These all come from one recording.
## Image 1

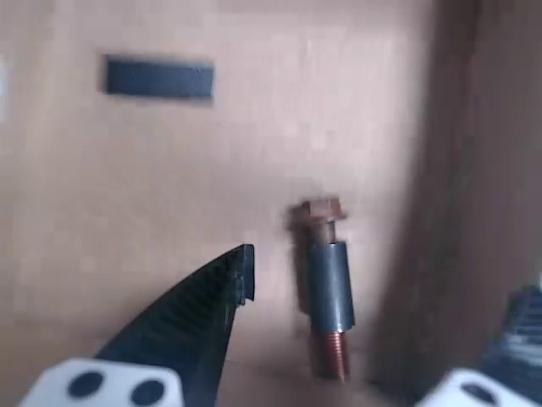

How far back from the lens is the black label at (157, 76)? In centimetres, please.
Around 17.2 centimetres.
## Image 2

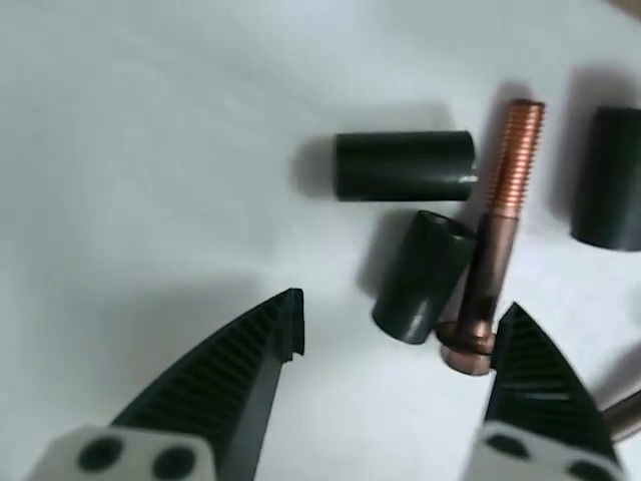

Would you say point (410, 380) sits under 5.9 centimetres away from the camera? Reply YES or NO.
NO.
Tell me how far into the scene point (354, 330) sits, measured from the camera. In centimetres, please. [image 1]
Around 17.0 centimetres.
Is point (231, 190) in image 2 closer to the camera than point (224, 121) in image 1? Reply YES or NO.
YES.
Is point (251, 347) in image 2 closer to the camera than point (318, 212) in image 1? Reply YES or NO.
YES.
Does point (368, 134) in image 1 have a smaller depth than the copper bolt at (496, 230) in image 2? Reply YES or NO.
NO.
